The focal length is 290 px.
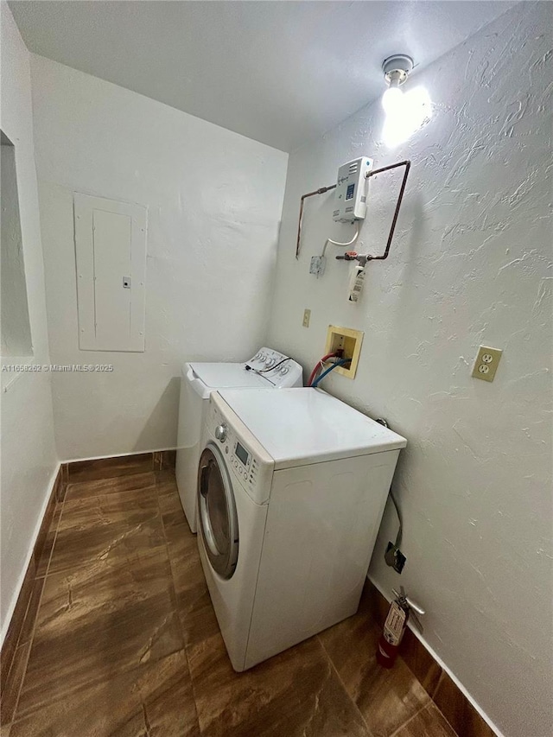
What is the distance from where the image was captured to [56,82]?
1.33 metres

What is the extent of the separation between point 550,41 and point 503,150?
25cm

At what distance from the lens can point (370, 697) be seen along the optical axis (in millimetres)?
1005

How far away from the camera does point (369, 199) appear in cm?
131

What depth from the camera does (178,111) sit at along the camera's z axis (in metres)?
1.58

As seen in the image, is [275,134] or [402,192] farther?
[275,134]

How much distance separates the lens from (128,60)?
125 centimetres

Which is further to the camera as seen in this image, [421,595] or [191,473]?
[191,473]

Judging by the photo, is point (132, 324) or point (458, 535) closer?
point (458, 535)

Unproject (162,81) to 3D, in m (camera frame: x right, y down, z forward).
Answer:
(-0.54, -1.36, 1.36)

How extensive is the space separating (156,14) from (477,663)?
2447 millimetres

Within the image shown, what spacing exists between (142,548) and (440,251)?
6.16ft

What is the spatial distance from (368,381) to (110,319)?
4.86ft

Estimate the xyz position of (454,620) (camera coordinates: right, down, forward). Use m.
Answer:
(0.61, 0.86, 0.98)

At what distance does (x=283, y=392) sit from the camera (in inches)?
55.1

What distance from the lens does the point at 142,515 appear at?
5.40ft

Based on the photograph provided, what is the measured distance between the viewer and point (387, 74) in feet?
3.64

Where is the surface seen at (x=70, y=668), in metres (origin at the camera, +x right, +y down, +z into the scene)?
(-0.70, 1.02, 0.98)

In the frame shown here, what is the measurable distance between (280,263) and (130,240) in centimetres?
93

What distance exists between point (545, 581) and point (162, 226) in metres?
2.17

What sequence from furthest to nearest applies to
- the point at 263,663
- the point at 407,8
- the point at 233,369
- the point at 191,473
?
the point at 233,369
the point at 191,473
the point at 263,663
the point at 407,8

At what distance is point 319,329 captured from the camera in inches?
64.2

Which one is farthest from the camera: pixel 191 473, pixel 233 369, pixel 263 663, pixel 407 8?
pixel 233 369
